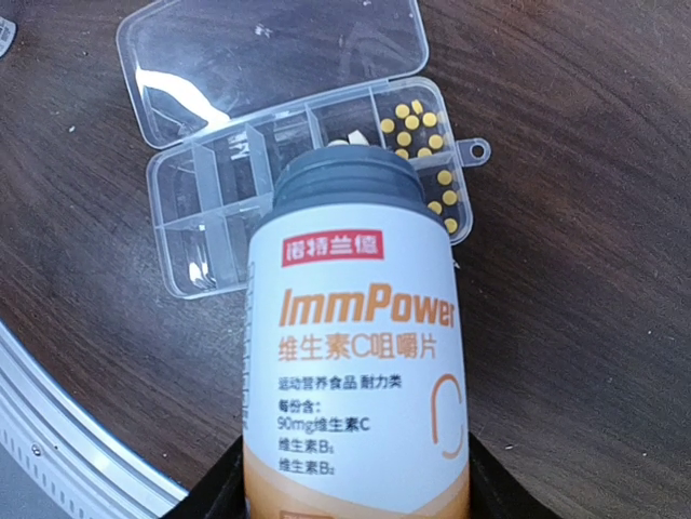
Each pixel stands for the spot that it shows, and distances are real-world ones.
Straight-line distance, the spot at pixel (x=226, y=100) to the spot at pixel (x=611, y=444): 0.256 metres.
The z-distance from the camera to the spot at pixel (x=383, y=140) is 0.140 metres.
In camera coordinates, the spot at pixel (x=83, y=324) has a depth of 0.170 metres.
The depth of the spot at pixel (x=69, y=188) minus the depth of the spot at pixel (x=456, y=18) comes out to 0.029 metres.
